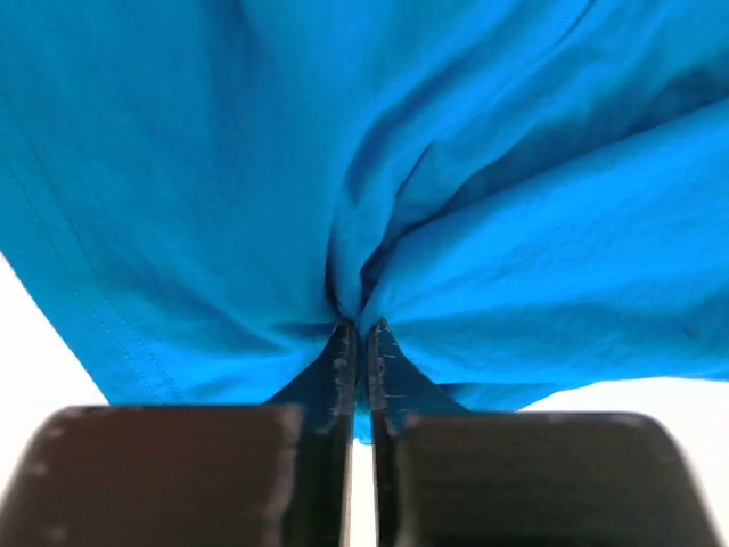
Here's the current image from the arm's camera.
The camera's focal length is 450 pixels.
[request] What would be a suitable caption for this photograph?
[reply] Robotic gripper pinching blue fabric
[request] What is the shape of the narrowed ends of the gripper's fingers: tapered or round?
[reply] Tapered
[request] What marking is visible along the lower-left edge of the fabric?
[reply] Lines of stitching run parallel to the edge of the fabric.
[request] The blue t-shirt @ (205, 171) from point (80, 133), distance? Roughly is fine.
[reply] Just about 32 millimetres.
